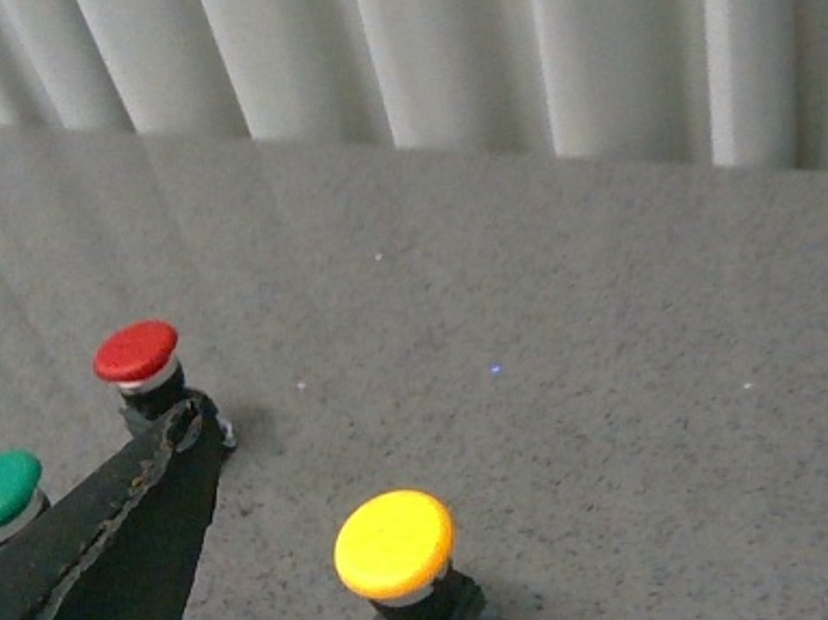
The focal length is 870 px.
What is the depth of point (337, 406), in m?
0.450
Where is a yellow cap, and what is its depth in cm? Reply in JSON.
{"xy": [395, 540], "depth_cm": 27.5}
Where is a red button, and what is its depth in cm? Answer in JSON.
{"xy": [139, 347], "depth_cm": 39.4}
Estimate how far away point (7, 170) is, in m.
0.817
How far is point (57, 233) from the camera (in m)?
0.686
